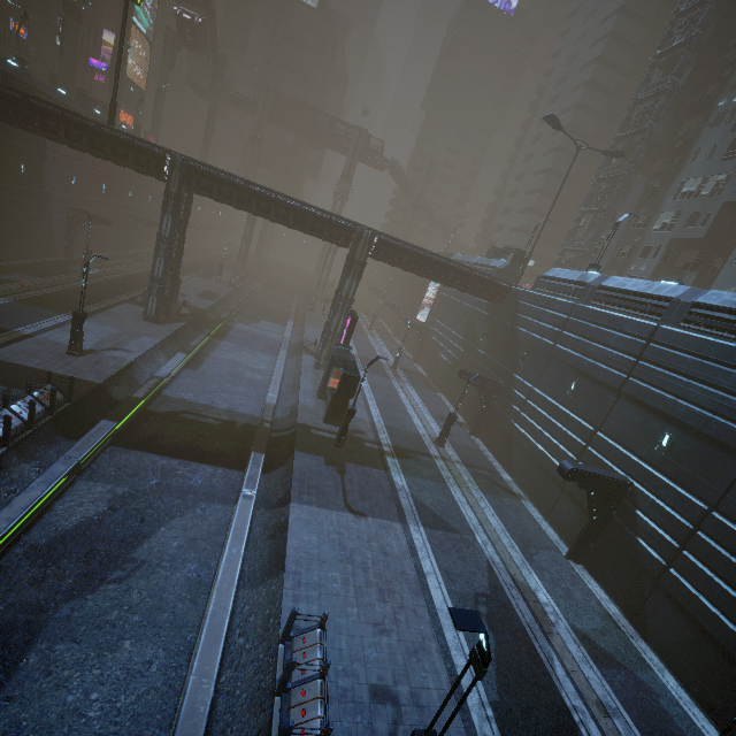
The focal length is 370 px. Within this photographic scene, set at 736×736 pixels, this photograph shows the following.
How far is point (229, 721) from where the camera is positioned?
880 cm

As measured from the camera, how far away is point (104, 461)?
15.2 m

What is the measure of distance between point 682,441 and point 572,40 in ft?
246

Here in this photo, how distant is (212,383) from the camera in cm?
2488

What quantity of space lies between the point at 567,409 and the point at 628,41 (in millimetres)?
62559

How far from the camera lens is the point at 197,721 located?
8.19 m

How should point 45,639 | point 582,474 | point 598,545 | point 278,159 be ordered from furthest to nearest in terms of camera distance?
point 278,159 → point 598,545 → point 582,474 → point 45,639

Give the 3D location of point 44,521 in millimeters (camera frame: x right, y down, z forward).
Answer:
(-10556, 5006, 12000)

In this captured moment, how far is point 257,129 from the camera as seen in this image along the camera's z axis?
62.8 metres

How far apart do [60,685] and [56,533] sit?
190 inches

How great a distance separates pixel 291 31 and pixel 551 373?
8309 cm

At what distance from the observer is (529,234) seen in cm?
6041

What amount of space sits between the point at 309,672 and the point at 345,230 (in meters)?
25.6

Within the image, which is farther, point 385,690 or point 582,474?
point 582,474

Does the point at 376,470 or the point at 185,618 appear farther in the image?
the point at 376,470

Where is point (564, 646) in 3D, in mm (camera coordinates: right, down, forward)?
(6981, 9929, 13102)

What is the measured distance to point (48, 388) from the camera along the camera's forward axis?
15594mm

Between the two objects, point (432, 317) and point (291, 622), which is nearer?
point (291, 622)

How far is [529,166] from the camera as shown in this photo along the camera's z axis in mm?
61906

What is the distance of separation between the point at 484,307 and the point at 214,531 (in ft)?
94.2

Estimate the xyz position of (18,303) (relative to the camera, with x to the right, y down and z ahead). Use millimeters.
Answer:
(-22407, -4171, 23625)

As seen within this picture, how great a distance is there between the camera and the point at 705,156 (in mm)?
33062

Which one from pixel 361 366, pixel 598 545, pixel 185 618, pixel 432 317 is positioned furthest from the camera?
pixel 432 317
